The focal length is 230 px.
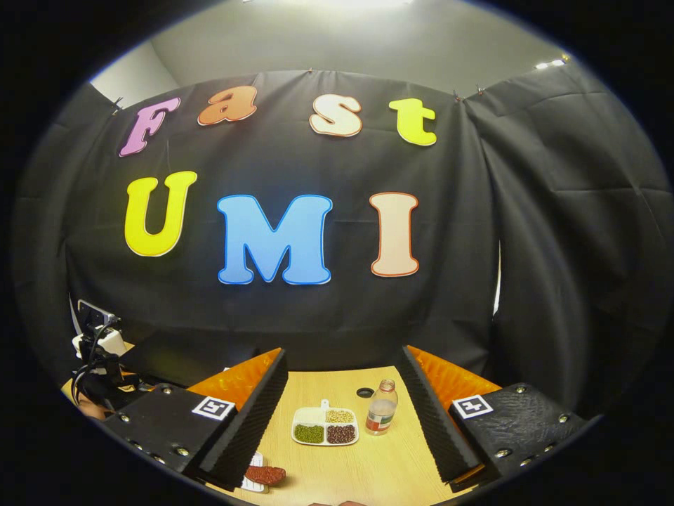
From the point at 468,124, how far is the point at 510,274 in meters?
0.760

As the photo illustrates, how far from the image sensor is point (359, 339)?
0.682m

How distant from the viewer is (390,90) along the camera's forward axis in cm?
71.2

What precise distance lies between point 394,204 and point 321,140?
1.112ft

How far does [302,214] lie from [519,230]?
2.418 ft

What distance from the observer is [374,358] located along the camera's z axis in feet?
2.252

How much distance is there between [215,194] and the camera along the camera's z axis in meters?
0.610

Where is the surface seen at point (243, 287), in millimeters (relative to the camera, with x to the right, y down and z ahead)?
(-284, 119, 642)

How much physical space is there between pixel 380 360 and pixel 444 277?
394mm

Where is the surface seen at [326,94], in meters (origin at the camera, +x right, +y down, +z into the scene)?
(-0.047, -0.690, 0.663)

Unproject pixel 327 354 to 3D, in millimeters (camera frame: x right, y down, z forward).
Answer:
(-33, 375, 670)

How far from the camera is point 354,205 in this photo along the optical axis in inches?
26.74

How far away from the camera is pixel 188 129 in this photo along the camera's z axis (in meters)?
0.554

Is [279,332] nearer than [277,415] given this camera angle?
No

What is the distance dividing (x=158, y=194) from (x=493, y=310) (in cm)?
129.7

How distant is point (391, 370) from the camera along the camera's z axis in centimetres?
65.0

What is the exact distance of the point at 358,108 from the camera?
2.235ft

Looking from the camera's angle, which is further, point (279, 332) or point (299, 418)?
point (279, 332)

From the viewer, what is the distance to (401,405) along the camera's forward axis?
46.3 centimetres

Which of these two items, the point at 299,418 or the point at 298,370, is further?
the point at 298,370

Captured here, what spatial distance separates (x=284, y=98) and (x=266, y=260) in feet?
2.227
